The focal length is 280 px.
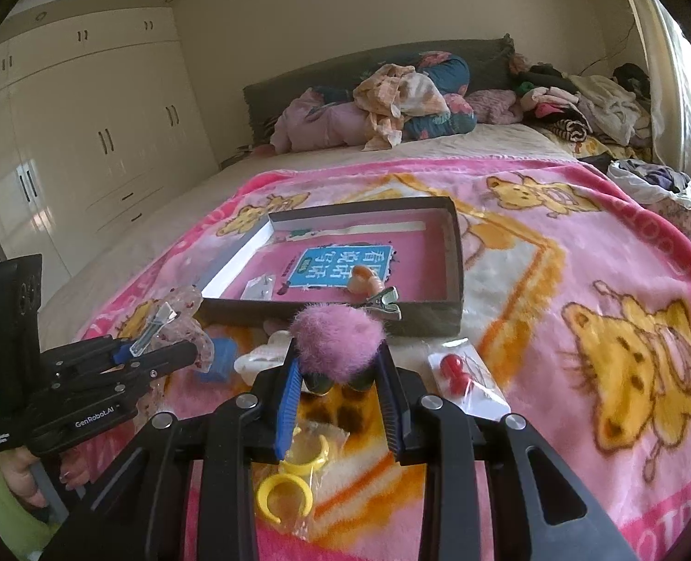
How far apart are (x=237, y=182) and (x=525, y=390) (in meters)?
1.251

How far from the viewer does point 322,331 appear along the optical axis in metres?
0.108

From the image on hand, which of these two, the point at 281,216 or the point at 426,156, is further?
the point at 426,156

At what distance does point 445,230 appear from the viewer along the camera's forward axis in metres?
0.367

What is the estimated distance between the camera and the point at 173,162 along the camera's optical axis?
7.075ft

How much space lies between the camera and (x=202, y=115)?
2.324m

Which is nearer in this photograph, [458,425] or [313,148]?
[458,425]

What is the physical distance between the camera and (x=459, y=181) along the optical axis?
1.699 ft

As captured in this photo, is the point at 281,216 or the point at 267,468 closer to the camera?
the point at 267,468

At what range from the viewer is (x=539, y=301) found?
0.219 meters

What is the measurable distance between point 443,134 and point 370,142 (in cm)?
31.9

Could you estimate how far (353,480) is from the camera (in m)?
0.149

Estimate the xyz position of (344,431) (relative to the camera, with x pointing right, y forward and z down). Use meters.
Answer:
(0.000, 0.171, 0.101)

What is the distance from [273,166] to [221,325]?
1.145 metres

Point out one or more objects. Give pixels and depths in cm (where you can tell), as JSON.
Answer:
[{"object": "pink bear-print blanket", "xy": [572, 259], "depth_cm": 25.1}, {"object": "shallow grey box", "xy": [451, 251]}, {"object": "pink pom-pom clip", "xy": [337, 343], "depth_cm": 10.6}]

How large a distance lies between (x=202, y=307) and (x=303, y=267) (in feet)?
0.449

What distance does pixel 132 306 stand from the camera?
395 mm

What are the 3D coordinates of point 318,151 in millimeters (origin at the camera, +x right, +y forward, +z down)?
(-133, 1298, -641)
